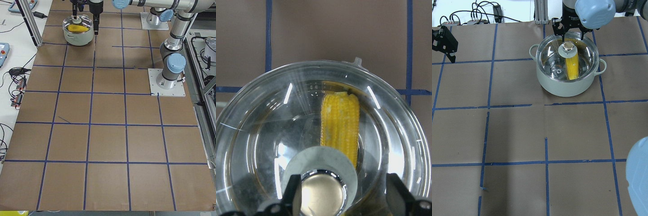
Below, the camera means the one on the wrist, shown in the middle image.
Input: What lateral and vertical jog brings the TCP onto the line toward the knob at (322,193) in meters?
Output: left: 0.016, down: 0.008
